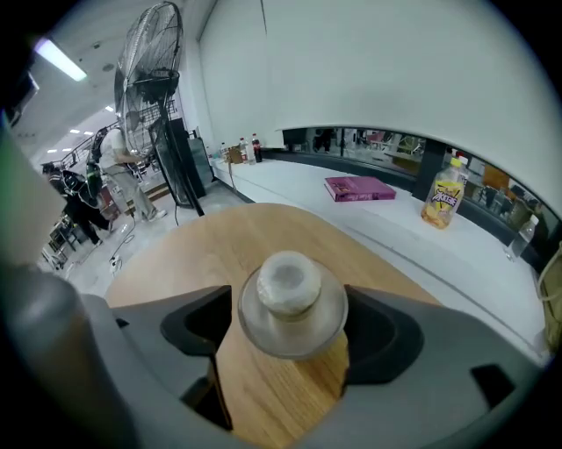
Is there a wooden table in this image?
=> Yes
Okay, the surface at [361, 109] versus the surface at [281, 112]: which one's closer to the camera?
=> The surface at [361, 109]
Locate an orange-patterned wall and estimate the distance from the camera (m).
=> Not visible
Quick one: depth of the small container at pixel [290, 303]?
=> 0.047 m
